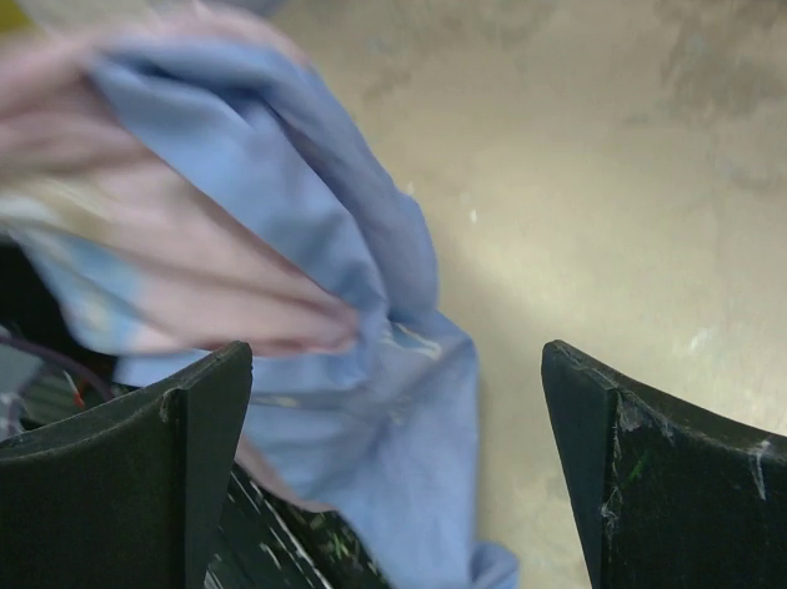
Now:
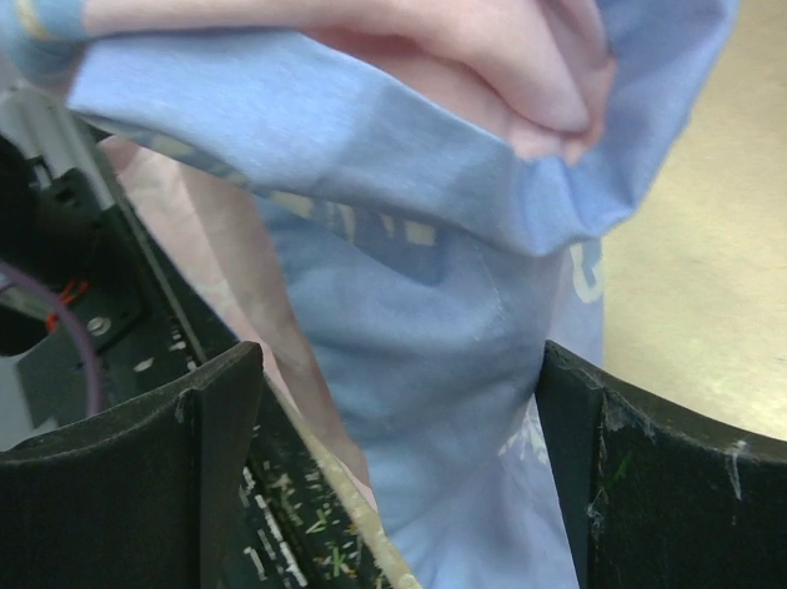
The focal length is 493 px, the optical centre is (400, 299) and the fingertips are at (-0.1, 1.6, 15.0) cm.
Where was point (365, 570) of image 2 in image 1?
[361, 549]
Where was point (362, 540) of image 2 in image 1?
[354, 534]
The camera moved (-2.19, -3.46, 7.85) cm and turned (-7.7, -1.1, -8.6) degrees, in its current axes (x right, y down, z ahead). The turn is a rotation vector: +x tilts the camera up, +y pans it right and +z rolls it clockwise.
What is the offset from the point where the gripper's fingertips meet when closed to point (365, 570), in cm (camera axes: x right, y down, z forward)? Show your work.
In image 1: (361, 549)
Lens distortion: small
Without the rotation = (361, 549) rotated by (7.7, 1.1, 8.6) degrees = (342, 463)
Shift in y = 463 - 570 = -107 px
Pixels from centre = 463 - 299 = 164 px
Depth = (focal length * move down - pixels from centre * move ahead) / shift = (493 * (-3.46) - 164 * 7.85) / (-107) = (-1705.78 - 1287.4) / (-107) = -2993.18 / (-107) = 28.0 cm
Right of the camera ~ -2.0 cm
Down from the camera ~ 15.6 cm
From the fingertips = (right, down, depth) - fingertips = (-2.0, 15.6, 28.0) - (-0.1, 1.6, 15.0) = (-1.9, 14.0, 13.0) cm
Is that point where the fingertips would close? no
